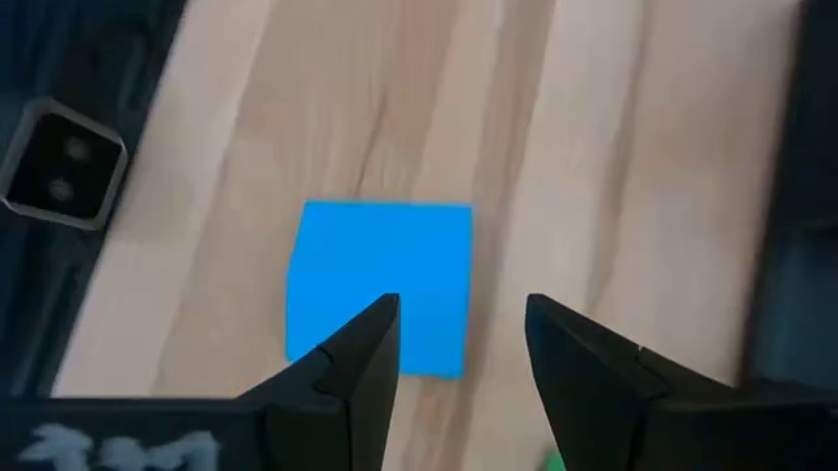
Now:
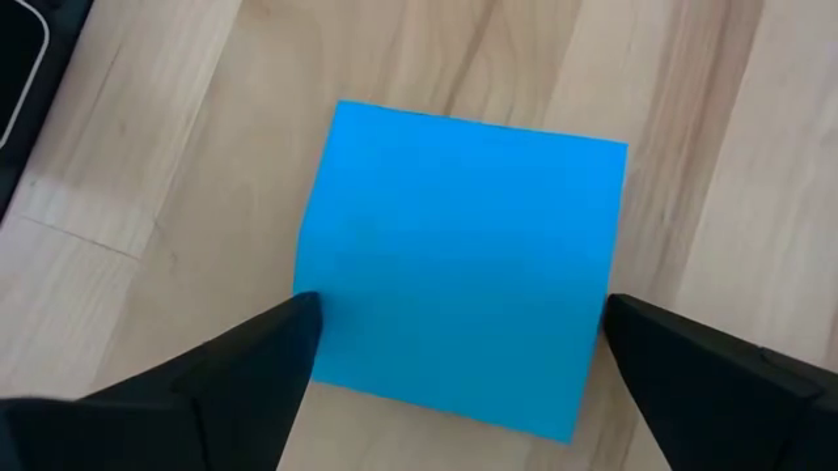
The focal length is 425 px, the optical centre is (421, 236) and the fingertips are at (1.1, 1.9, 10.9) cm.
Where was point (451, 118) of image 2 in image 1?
[369, 204]
